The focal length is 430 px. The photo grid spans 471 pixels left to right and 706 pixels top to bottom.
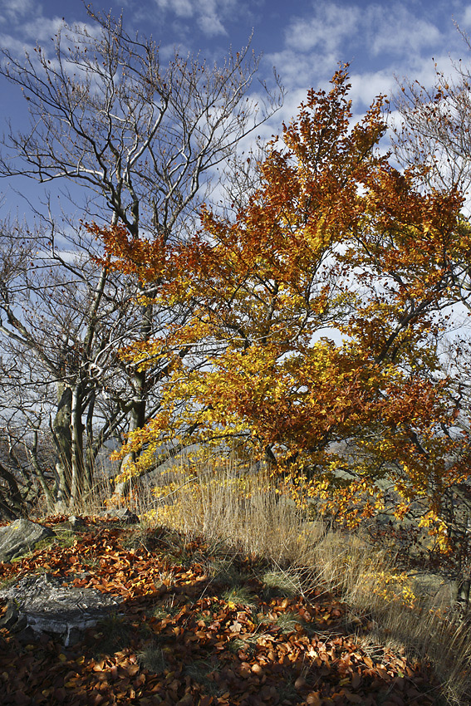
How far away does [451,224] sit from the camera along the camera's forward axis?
8422 mm

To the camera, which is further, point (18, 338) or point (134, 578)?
point (18, 338)

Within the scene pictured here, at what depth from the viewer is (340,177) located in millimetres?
10203

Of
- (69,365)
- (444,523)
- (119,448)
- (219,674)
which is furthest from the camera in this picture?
(119,448)

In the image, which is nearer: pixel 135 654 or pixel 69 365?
pixel 135 654

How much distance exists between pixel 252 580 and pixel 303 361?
4871 mm

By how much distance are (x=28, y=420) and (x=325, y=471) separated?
294 inches

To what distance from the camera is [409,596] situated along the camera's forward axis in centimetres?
555

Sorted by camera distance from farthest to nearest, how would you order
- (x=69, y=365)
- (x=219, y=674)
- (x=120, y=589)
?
(x=69, y=365) → (x=120, y=589) → (x=219, y=674)

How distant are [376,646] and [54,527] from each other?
3.76 m

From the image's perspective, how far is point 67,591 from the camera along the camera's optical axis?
3.71 meters

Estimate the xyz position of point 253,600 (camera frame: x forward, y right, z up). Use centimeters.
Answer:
(403, 17, -233)

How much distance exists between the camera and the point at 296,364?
8523 mm

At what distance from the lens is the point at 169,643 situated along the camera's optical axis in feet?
10.9

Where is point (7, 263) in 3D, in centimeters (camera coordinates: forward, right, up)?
(963, -513, 201)

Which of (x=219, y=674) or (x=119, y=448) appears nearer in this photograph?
(x=219, y=674)

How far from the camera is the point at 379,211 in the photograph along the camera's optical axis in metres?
9.38

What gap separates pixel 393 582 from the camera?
6.20 m

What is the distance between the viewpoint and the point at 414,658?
138 inches

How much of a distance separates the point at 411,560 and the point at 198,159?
10.5m

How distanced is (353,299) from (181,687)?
856 centimetres

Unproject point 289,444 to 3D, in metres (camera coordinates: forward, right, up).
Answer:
(7.97, 1.01, -1.71)

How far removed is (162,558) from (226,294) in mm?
5799
